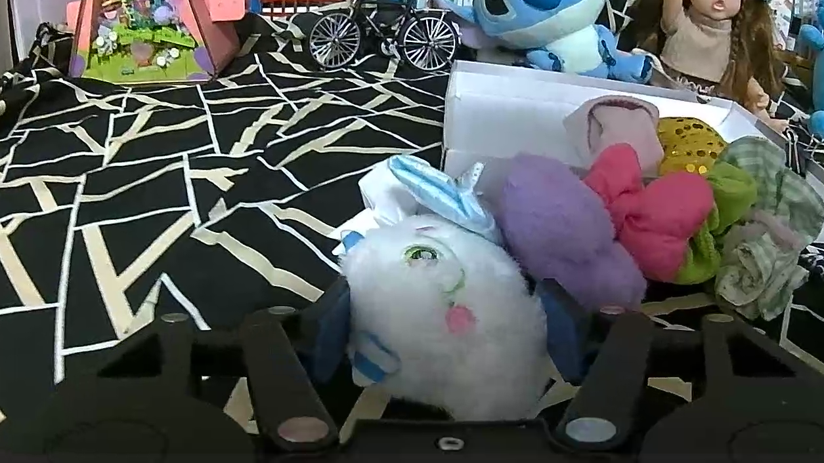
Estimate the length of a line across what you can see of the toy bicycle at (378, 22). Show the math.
Actual size ≈ 16.1 cm
Edges: (317, 22), (454, 24)
Apparent size = √((454 - 317)² + (24 - 22)²) = 137 px
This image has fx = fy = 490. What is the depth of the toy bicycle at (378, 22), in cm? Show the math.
Depth = focal length · actual size / apparent size = 490 · 16.1 / 137 = 57.6 cm
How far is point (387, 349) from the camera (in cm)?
12.9
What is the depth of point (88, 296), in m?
0.168
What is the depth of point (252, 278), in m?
0.198
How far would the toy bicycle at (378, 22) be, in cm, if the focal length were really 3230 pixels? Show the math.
Depth = focal length · actual size / apparent size = 3230 · 16.1 / 137 = 379.6 cm
